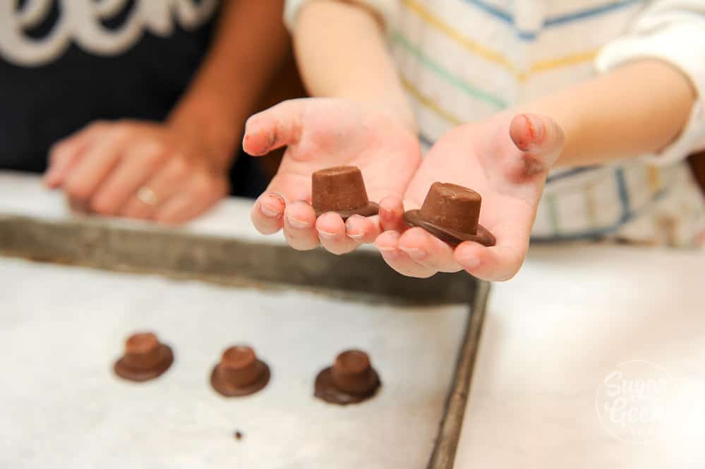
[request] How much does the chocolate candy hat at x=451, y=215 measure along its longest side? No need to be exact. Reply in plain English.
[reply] Estimated 4 cm.
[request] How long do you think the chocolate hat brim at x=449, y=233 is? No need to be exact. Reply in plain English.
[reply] Maybe 4 cm.
